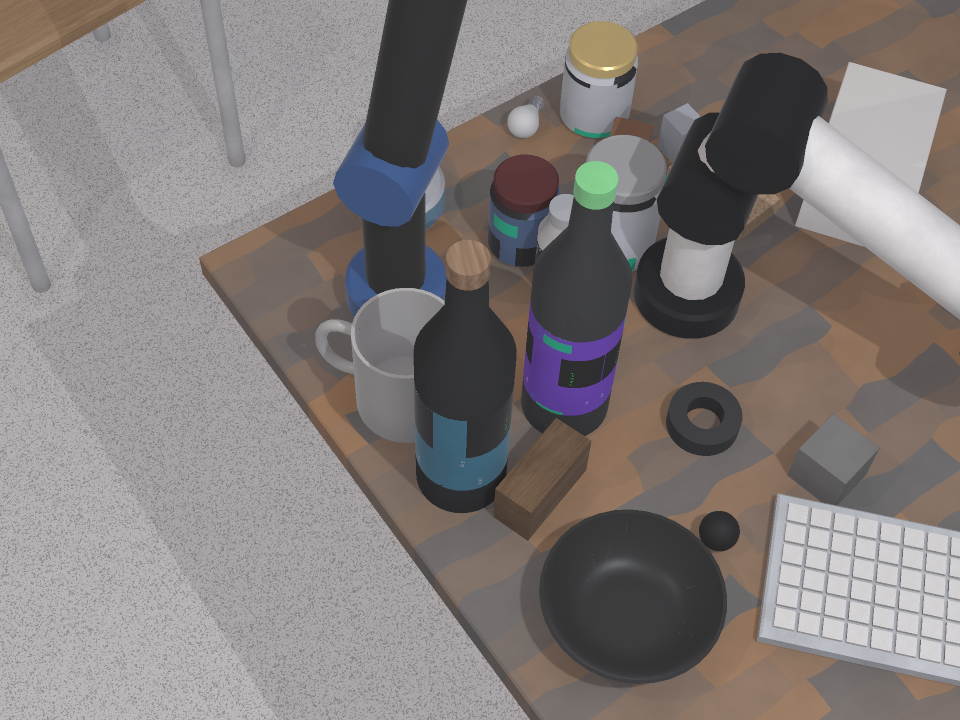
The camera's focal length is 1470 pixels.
Comparing how far the bowl at (633,596) and the jar at (598,78) are from the camera, the farther is the jar.
The estimated distance from the jar at (598,78) to point (87,443) is 4 feet.
Seen from the camera, the ball at (719,531) lies at a depth of 4 feet.
The z-distance from the camera to point (87,443) is 7 feet.
